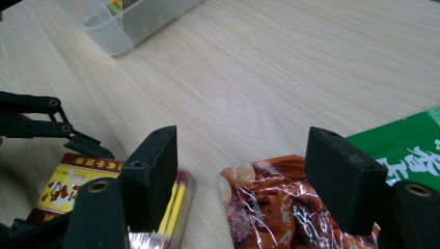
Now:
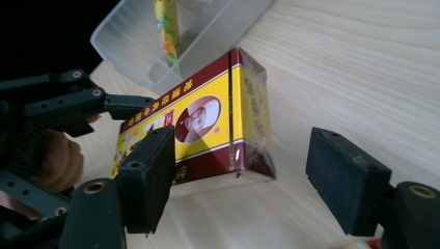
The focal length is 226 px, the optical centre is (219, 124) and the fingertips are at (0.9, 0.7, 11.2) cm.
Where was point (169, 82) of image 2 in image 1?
[110, 31]
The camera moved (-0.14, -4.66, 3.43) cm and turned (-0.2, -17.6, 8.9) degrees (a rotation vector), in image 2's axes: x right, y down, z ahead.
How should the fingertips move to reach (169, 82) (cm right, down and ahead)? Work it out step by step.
Match in image 1: (110, 31)
Lens distortion: small
Corrected for the turn = (110, 31) rotated by (0.2, 17.6, -8.9) degrees = (175, 50)
Parallax in y = 50 − 82 = -32 px
Pixels from centre = 50 − 124 = -74 px
Depth = (focal length × move down − pixels from centre × move ahead) / parallax = (226 × (-4.66) − (-74) × 3.43) / (-32) = (-1053.16 − (-253.82)) / (-32) = -799.34 / (-32) = 25.0 cm
Right of the camera = (x − centre x) × depth / focal length = (169 − 219) × 25.0 / 226 = -5.5 cm
Down from the camera = (y − centre y) × depth / focal length = (82 − 124) × 25.0 / 226 = -4.6 cm
From the fingertips = (right, down, depth) − fingertips = (-5.5, -4.6, 25.0) − (0.9, 0.7, 11.2) = (-6.4, -5.3, 13.8) cm
If I closed now, would that point be between the fingertips? no
